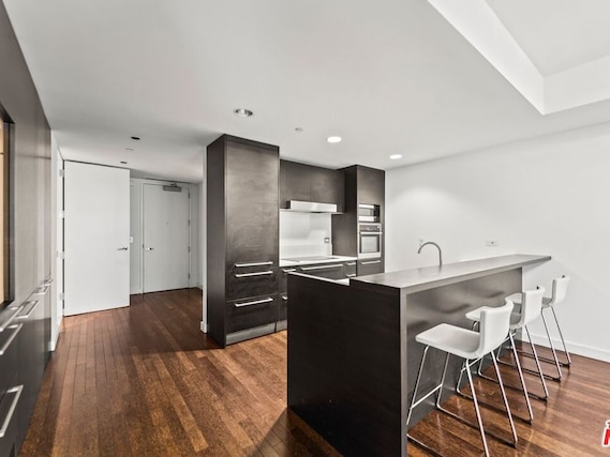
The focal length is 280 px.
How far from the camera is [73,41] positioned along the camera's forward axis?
1.63m

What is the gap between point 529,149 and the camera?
3306mm

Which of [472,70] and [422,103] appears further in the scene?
[422,103]

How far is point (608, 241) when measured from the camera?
2.80 meters

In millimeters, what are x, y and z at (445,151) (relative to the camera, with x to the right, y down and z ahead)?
(1928, -1060, 3861)

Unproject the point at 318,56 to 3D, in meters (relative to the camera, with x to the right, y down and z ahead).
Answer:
(0.09, -1.06, 1.74)

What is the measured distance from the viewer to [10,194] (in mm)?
1568

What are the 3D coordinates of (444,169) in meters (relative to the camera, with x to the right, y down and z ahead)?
(2.07, -0.88, 4.18)

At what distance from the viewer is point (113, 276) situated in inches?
189

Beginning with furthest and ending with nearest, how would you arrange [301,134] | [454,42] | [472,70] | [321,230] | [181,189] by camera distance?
[181,189]
[321,230]
[301,134]
[472,70]
[454,42]

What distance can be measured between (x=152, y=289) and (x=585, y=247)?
22.9ft

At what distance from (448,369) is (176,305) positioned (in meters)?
4.41

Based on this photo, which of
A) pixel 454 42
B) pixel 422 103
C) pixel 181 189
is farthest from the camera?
pixel 181 189

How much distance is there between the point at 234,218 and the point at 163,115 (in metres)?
1.23

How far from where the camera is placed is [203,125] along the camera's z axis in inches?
115

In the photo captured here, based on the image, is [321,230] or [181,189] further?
[181,189]

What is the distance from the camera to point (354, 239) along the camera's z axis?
15.4 ft

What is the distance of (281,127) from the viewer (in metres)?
2.99

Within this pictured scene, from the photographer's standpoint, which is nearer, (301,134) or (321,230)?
(301,134)

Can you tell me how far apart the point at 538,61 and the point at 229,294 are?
3.61 metres

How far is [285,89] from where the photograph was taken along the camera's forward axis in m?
2.16

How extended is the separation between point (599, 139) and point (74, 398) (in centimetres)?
535

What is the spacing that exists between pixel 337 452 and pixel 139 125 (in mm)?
3269
